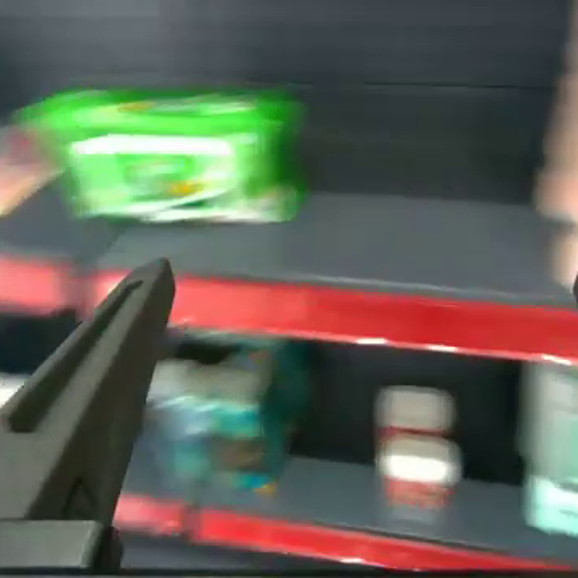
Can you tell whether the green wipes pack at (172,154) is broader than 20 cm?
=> nope
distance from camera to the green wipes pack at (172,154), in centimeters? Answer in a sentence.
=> The z-distance from the camera to the green wipes pack at (172,154) is 42.5 cm.
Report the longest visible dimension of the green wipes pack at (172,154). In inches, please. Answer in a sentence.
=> The longest measurement of the green wipes pack at (172,154) is around 7.9 in.
